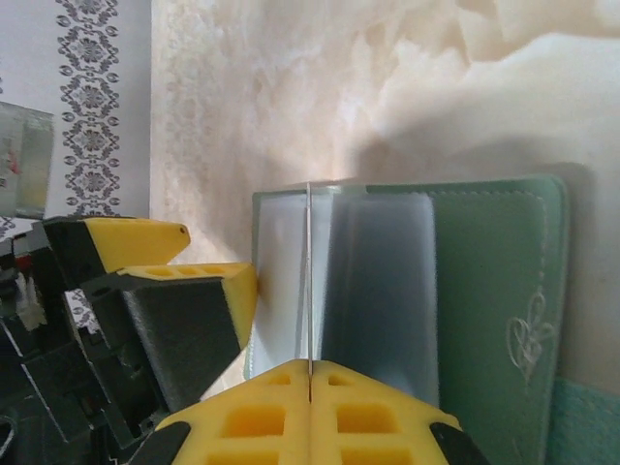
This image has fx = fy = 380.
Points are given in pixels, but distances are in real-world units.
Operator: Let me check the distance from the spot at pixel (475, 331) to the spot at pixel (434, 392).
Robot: 0.7 inches
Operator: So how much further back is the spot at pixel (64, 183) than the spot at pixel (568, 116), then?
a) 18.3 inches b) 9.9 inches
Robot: a
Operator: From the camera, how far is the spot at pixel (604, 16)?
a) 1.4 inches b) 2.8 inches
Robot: b
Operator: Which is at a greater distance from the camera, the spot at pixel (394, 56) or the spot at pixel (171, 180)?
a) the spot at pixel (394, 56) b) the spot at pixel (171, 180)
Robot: b
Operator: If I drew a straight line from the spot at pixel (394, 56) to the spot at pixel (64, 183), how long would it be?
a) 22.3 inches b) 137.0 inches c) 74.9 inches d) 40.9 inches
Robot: a
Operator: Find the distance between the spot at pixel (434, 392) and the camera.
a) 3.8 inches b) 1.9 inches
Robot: a
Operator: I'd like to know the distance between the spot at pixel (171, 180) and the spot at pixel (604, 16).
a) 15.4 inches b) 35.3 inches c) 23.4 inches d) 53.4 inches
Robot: a
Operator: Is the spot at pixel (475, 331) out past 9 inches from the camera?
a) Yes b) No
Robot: b
